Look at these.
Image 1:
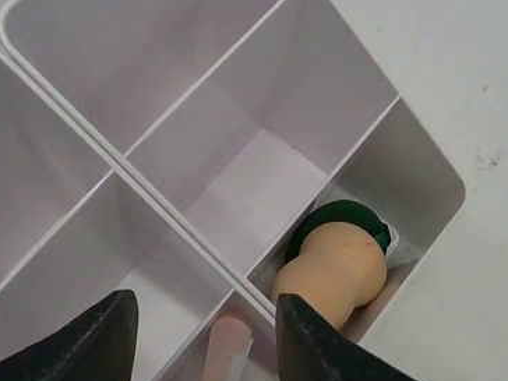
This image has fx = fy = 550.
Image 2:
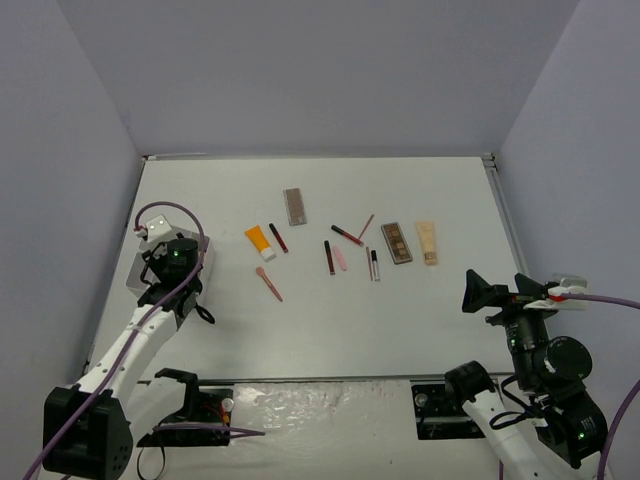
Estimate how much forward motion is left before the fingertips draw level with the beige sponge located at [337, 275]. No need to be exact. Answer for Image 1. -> 0.04 metres
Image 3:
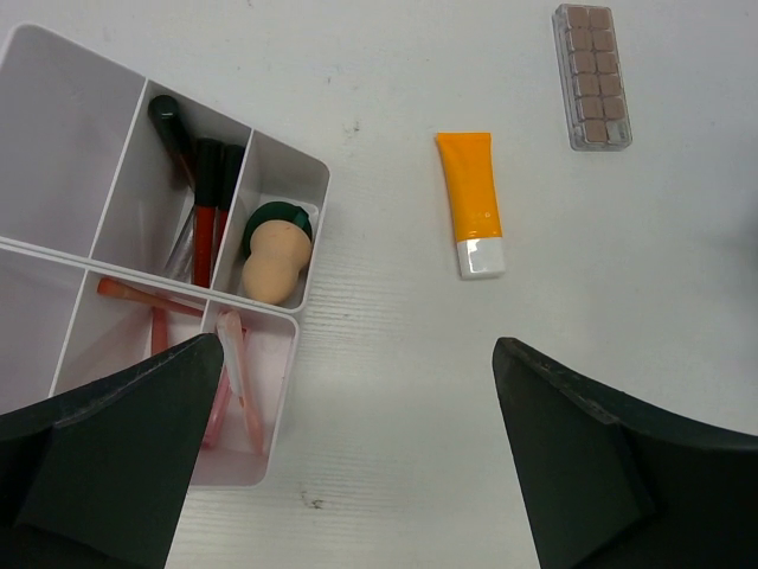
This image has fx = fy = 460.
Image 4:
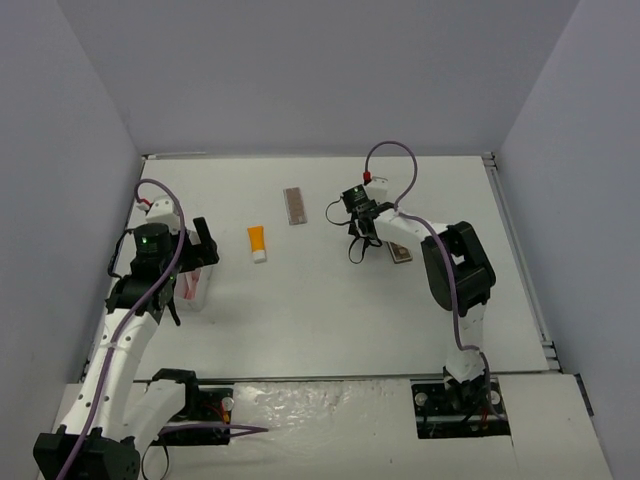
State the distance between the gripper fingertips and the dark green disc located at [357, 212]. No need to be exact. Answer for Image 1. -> 0.12 metres
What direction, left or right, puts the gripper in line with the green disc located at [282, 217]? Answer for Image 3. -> Left
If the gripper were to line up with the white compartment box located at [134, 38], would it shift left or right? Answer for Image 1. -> Left
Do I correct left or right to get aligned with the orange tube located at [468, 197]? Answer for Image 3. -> Right
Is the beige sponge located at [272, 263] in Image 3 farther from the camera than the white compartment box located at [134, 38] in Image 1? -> Yes
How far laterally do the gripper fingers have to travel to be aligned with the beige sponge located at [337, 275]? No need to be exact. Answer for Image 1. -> 0.05 metres to the right
